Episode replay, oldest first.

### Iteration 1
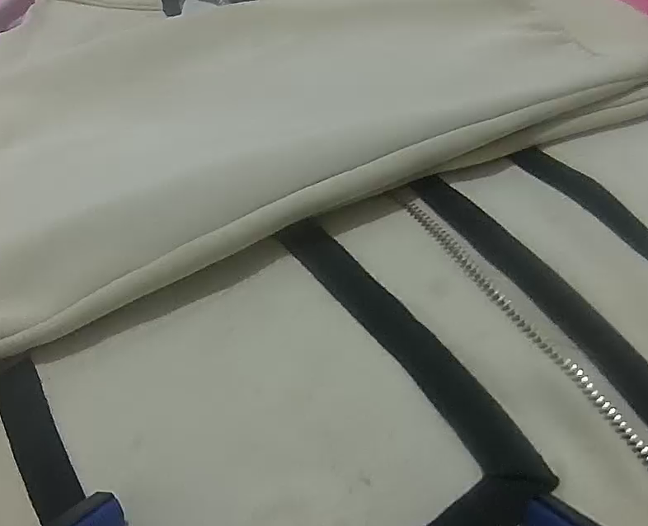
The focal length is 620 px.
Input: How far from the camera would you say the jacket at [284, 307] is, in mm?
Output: 191 mm.
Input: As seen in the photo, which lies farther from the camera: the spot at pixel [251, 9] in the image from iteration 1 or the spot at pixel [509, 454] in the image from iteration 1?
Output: The spot at pixel [251, 9] in the image from iteration 1.
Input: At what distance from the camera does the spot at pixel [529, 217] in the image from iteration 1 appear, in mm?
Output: 217 mm.

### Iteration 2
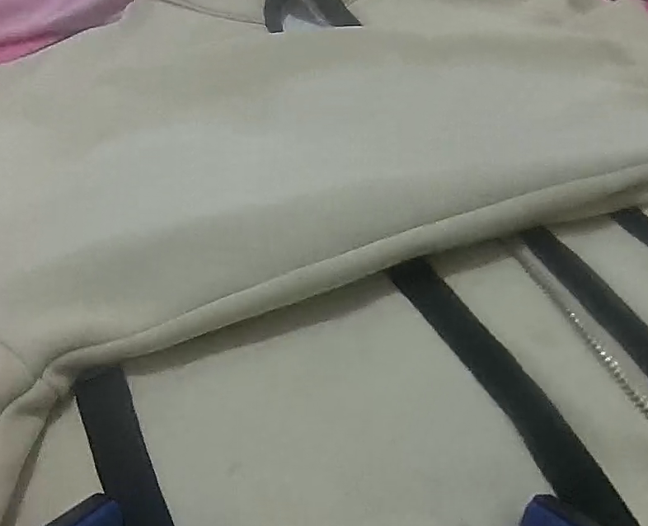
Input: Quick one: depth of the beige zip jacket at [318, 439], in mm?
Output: 161 mm.
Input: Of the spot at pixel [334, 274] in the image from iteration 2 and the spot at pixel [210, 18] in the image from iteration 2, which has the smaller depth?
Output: The spot at pixel [334, 274] in the image from iteration 2.
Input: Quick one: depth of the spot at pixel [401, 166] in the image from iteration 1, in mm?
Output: 222 mm.
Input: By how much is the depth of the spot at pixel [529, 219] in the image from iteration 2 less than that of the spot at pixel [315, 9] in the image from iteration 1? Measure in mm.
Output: 116 mm.
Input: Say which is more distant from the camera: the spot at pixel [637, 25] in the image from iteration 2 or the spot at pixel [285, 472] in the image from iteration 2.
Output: The spot at pixel [637, 25] in the image from iteration 2.
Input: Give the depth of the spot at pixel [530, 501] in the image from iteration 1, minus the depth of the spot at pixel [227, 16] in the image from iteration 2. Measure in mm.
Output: -222 mm.
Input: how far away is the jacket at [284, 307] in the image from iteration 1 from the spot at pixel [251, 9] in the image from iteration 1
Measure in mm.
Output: 205 mm.
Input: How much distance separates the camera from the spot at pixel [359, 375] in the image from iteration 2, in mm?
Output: 177 mm.
